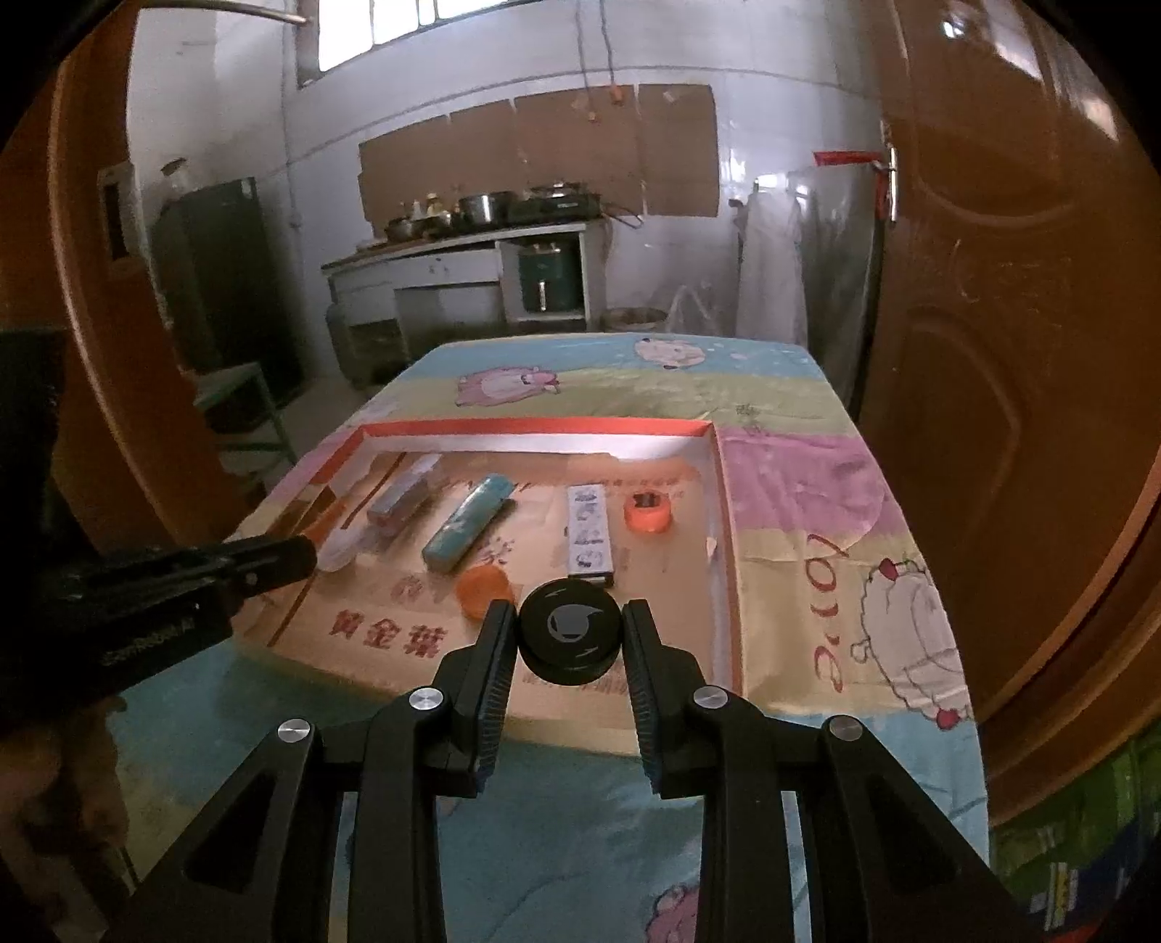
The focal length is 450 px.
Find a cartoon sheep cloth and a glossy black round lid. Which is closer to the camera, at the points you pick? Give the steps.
Cartoon sheep cloth: at (908, 640), depth ≈ 18.7 cm
Glossy black round lid: at (570, 623), depth ≈ 11.8 cm
Comparison: 11.8 < 18.7
Answer: glossy black round lid
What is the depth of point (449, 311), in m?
1.95
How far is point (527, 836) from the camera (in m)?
0.14
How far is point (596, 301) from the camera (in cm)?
168.1
